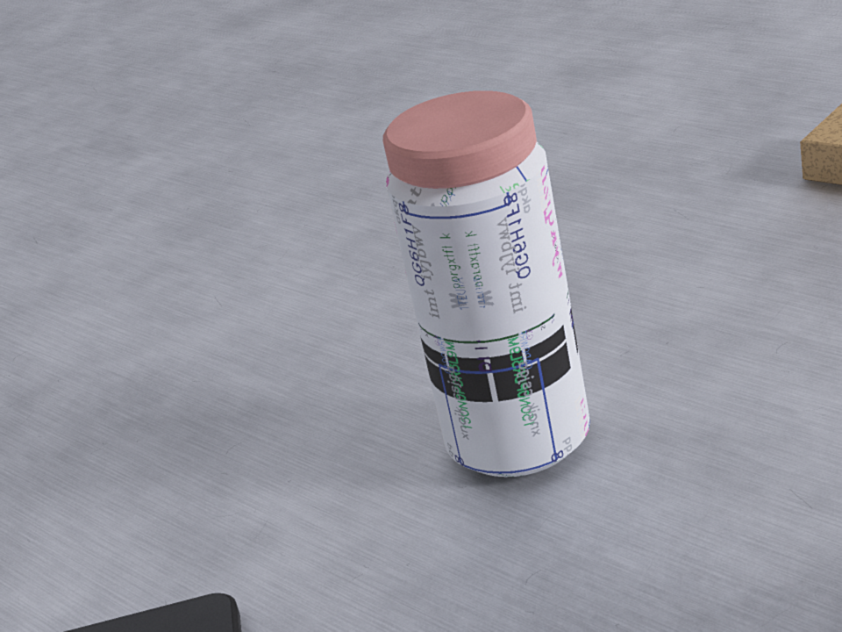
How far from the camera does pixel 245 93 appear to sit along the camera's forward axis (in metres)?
1.064

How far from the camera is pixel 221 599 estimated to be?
579 mm

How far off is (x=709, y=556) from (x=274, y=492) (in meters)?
0.189

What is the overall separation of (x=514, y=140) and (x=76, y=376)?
30.9 centimetres

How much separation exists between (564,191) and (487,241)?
0.927 feet

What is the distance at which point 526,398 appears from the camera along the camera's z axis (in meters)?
0.599

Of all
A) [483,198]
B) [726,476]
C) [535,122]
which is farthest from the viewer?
[535,122]

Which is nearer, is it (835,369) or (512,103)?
(512,103)

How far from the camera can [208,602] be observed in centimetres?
57.9

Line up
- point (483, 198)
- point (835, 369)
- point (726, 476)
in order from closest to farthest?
point (483, 198) → point (726, 476) → point (835, 369)

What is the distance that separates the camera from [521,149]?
0.559 m

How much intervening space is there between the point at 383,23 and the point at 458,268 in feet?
1.971

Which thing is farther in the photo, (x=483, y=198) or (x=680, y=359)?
(x=680, y=359)

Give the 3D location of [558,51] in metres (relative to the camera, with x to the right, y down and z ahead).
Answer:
(0.091, -0.176, 1.019)

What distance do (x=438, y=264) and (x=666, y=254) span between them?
217 mm

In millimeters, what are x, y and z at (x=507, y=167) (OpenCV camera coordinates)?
(31, -54, 556)

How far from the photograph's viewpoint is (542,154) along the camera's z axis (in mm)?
576

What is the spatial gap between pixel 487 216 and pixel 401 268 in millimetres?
242

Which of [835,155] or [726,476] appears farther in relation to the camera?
[835,155]

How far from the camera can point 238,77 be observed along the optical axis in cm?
109.4

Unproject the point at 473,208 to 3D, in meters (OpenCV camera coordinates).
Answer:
(0.019, -0.039, 0.556)

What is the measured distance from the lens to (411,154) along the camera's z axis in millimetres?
555

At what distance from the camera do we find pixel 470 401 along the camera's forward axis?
602 mm
